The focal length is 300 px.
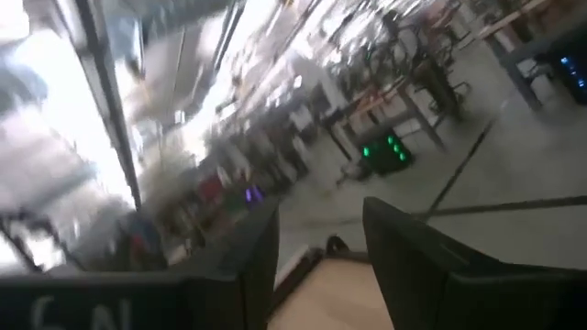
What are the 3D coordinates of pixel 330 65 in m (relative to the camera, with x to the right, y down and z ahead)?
(0.393, -1.039, 3.079)

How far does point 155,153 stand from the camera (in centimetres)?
335.7

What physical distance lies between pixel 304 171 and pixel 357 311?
2865 millimetres

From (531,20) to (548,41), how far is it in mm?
233

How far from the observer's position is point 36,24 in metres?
1.84

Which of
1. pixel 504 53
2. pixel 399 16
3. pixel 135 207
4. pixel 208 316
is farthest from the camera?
pixel 135 207

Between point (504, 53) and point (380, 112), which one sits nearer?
point (504, 53)

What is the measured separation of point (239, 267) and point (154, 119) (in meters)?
3.48

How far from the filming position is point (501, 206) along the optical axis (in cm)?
177.0

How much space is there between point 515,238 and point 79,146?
3426mm

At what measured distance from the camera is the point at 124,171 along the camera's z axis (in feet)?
10.56

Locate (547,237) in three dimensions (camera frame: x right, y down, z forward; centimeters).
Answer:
(124.2, 35.3, 143.4)

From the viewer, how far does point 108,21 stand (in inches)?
84.44

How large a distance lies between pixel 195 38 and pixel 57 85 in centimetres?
116.6

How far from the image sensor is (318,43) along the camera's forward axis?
120.99 inches

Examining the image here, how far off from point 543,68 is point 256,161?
2701 millimetres

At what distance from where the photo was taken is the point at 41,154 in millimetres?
2562

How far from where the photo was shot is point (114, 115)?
8.835 feet

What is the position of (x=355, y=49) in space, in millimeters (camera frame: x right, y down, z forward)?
(621, -1157, 2938)

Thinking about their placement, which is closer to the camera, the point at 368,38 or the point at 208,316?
the point at 208,316

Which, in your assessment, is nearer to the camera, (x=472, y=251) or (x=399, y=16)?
(x=472, y=251)

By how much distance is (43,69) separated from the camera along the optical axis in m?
2.05

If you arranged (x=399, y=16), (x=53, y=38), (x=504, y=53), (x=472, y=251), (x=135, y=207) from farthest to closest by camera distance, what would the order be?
(x=135, y=207) → (x=399, y=16) → (x=504, y=53) → (x=53, y=38) → (x=472, y=251)
